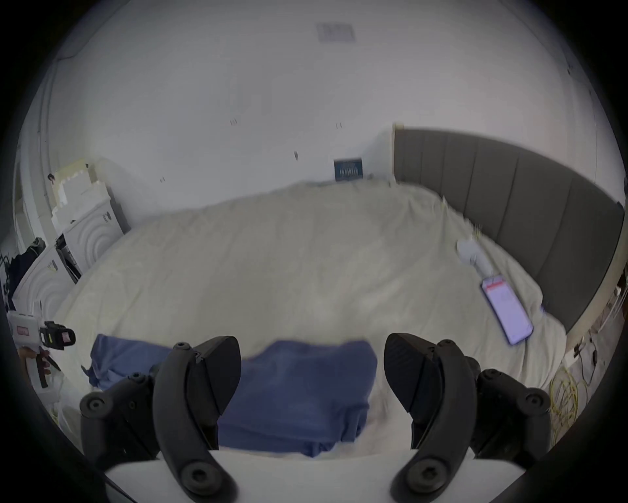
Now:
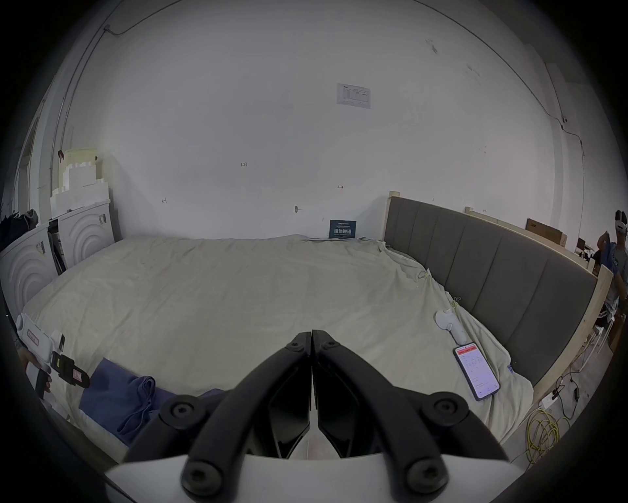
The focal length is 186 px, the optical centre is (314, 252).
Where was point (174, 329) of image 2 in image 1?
[182, 294]
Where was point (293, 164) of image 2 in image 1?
[284, 111]
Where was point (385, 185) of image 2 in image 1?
[385, 117]
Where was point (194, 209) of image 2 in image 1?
[192, 179]
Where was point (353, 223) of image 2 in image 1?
[359, 161]
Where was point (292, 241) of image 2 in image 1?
[297, 188]
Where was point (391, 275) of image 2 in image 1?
[403, 207]
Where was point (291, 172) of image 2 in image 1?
[284, 119]
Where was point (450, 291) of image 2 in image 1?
[470, 218]
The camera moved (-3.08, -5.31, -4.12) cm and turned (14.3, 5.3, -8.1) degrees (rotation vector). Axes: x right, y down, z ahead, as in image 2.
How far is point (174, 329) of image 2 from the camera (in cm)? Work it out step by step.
Same point in image 1: (182, 294)
Lens distortion: too large to triangulate
Estimated depth ≈ 37.3 cm
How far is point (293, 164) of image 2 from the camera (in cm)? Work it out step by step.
Same point in image 1: (284, 111)
Lens distortion: too large to triangulate
Estimated depth ≈ 105.6 cm
